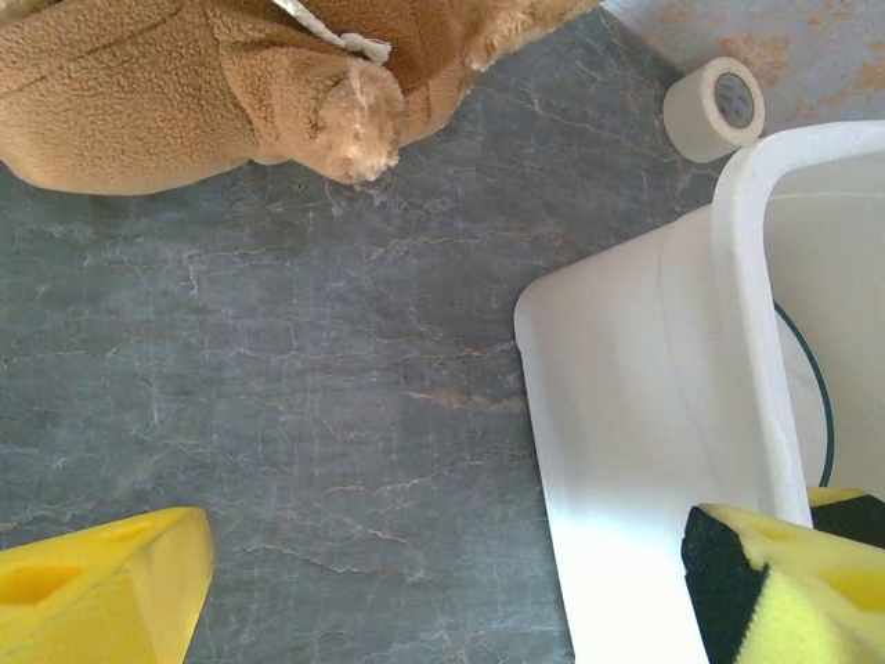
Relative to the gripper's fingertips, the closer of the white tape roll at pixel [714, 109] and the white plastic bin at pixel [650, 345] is the white plastic bin.
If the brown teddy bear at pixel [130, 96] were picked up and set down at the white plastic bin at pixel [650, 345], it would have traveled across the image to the right.
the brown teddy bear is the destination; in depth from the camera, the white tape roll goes closer
